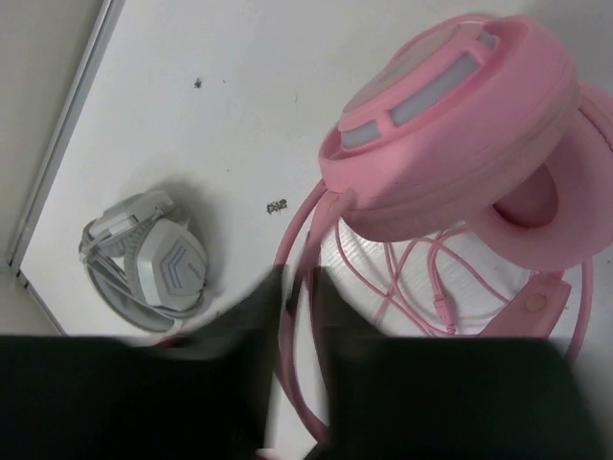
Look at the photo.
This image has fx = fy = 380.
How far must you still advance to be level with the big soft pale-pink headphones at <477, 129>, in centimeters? 2.4 centimeters
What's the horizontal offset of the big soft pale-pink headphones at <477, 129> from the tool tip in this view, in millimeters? 60 millimeters right
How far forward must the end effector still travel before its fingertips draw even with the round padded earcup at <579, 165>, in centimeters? 5.0 centimeters
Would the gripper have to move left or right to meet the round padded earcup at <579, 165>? right
